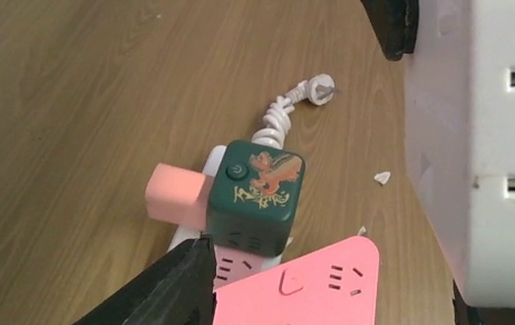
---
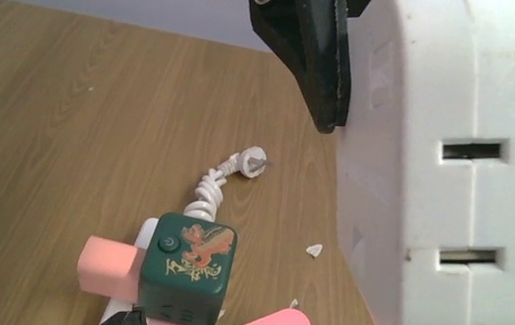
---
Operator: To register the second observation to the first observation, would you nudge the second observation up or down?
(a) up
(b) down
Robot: a
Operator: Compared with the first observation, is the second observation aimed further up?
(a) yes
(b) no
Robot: a
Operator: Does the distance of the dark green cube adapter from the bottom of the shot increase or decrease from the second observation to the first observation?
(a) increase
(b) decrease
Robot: a
